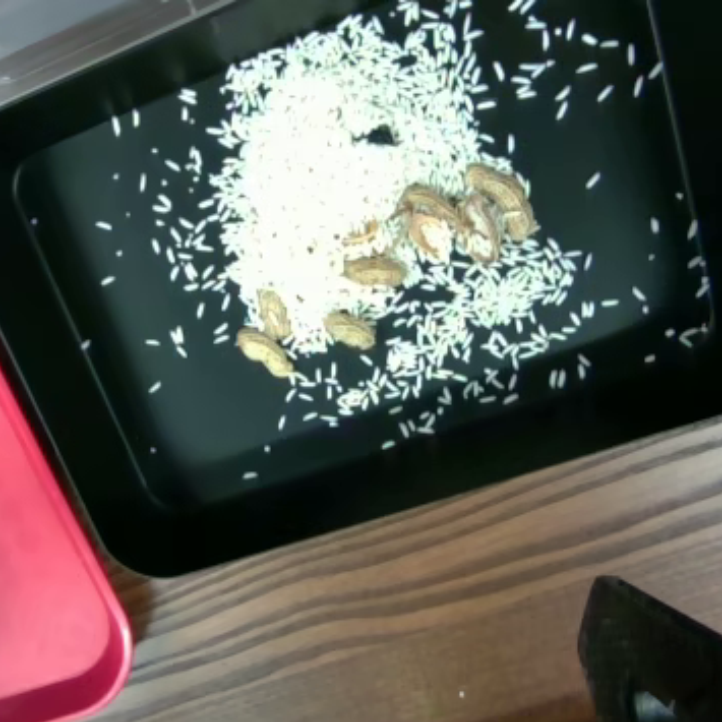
- the black tray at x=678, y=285 distance (gripper tips): 24cm
